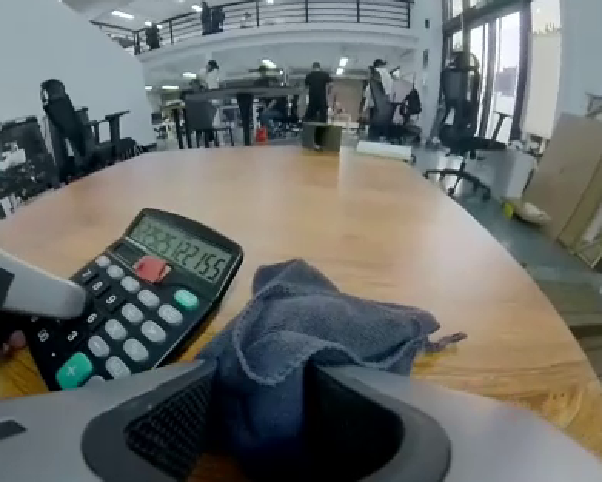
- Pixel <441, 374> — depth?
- 4.7 inches.
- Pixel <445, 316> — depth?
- 6.4 inches.
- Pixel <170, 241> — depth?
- 6.1 inches.
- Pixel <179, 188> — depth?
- 15.6 inches.
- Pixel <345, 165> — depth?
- 22.0 inches.
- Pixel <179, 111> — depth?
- 106.2 inches.
